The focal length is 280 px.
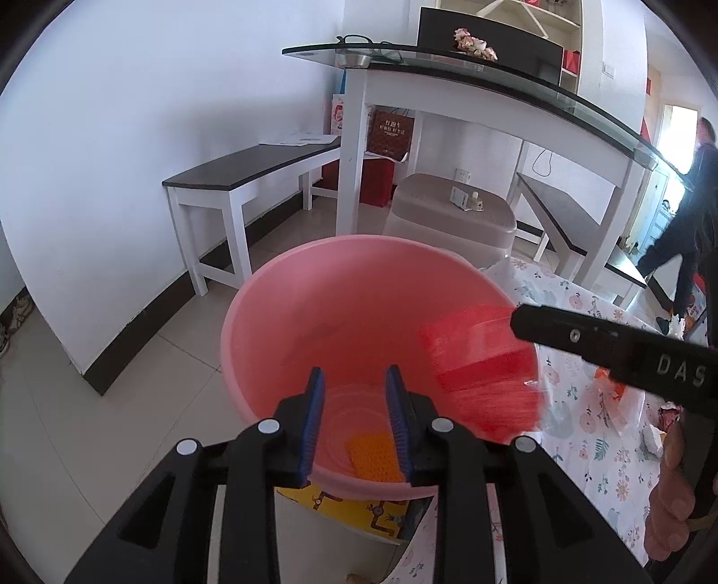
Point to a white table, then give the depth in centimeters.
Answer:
[355,148], 49.8 centimeters

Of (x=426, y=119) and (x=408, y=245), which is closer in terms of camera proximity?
(x=408, y=245)

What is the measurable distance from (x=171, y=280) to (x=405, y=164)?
1.325 metres

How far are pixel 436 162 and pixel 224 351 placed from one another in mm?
1707

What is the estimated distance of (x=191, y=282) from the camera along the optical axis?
2.913 ft

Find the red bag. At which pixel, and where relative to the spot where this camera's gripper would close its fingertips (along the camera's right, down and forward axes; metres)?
(483,369), offset (0.070, 0.001, 0.009)

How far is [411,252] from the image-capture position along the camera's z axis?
26.0 centimetres

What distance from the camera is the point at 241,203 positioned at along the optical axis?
25.06 inches

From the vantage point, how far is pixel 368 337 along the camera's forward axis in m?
0.310

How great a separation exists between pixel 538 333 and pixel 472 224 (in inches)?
16.31

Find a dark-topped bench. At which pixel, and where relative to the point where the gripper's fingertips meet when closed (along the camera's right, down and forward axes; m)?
[251, 173], offset (-0.280, -0.385, 0.509)

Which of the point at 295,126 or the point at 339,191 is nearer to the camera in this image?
the point at 339,191

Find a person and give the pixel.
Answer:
(693,216)

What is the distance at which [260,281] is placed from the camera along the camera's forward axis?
0.206 m

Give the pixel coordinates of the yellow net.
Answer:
(376, 456)

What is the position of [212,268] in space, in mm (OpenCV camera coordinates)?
(-484, -124, 833)

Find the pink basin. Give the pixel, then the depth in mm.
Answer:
(278, 315), 235 mm

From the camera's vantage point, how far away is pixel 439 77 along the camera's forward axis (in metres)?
0.355

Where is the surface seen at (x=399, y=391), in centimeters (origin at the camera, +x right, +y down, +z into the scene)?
(1.6, 3.2, 10.0)

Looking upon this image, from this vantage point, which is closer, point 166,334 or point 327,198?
point 166,334

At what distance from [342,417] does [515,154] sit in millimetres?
1680

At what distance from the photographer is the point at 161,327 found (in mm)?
795

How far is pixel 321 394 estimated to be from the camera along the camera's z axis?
0.107 meters
